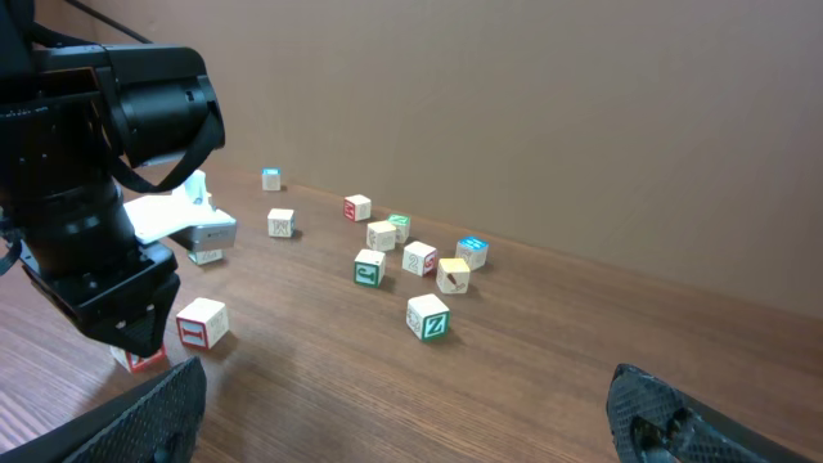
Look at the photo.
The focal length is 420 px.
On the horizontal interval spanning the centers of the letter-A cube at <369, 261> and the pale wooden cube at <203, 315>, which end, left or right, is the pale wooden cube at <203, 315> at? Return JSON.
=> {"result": "left"}
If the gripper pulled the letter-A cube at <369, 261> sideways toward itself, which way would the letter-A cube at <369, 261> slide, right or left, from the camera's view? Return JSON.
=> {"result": "right"}
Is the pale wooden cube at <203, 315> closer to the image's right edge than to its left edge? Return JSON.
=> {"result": "no"}
